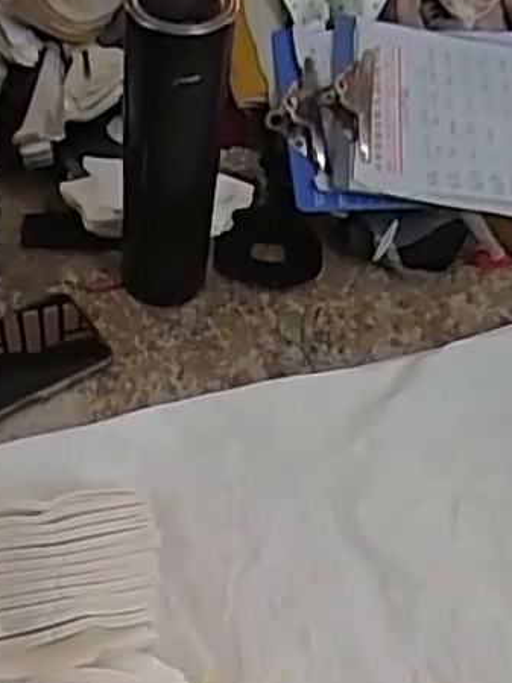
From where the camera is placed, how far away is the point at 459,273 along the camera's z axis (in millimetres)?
727

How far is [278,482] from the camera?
0.57 m

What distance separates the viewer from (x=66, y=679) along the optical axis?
1.502 ft

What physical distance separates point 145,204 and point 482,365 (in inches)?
10.62

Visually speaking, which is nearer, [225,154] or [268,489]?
[268,489]

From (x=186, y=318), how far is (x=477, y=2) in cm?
40.5

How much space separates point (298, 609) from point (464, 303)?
294 mm

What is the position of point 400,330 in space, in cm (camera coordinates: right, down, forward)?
(10.7, -0.7, 69.3)

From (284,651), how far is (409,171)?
0.38m

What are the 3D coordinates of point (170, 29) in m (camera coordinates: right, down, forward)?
(-0.048, -0.172, 0.517)

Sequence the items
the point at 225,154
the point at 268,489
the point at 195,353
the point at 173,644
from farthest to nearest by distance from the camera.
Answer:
1. the point at 225,154
2. the point at 195,353
3. the point at 268,489
4. the point at 173,644

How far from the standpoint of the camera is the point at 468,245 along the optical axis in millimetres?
731

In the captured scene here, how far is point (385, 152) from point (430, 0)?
181mm

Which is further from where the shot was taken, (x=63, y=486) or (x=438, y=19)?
(x=438, y=19)

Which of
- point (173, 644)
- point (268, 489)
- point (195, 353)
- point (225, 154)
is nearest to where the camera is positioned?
point (173, 644)

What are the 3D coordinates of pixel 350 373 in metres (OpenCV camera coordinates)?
(0.065, 0.023, 0.638)

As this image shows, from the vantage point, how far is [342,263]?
2.377 feet

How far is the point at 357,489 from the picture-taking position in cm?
57.9

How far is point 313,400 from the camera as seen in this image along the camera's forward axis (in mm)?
608

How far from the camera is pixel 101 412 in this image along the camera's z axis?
61.5cm

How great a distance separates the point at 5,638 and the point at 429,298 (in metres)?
0.41

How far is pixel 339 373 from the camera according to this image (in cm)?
63.0

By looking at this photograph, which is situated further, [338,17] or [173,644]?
[338,17]
